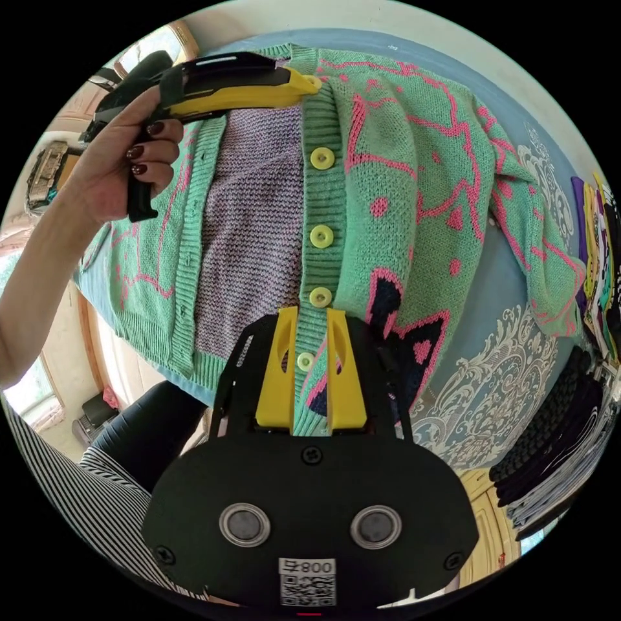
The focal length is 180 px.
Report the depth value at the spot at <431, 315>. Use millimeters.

159 millimeters

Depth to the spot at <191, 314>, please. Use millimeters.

215 millimeters

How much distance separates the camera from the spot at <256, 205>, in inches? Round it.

7 inches

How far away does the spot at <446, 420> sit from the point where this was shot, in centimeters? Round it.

21 centimeters

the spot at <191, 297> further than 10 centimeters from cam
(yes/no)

Yes

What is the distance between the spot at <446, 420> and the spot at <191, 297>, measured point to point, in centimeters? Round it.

41 centimeters

